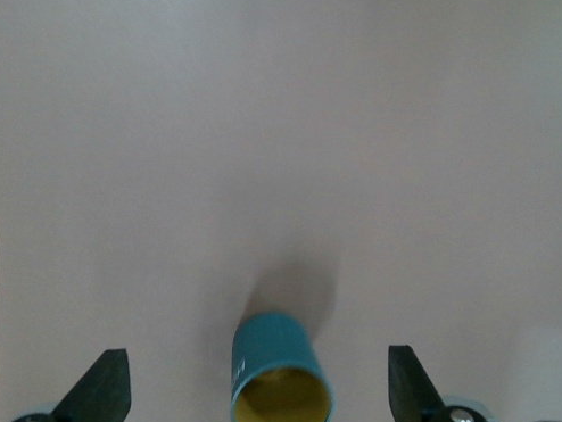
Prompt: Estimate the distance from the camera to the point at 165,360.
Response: Roughly 426 mm.

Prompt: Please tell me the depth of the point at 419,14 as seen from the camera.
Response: Roughly 386 mm.

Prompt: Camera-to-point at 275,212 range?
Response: Roughly 409 mm.

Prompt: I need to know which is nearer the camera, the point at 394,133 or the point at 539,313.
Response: The point at 394,133.

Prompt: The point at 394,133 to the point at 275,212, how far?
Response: Roughly 133 mm.

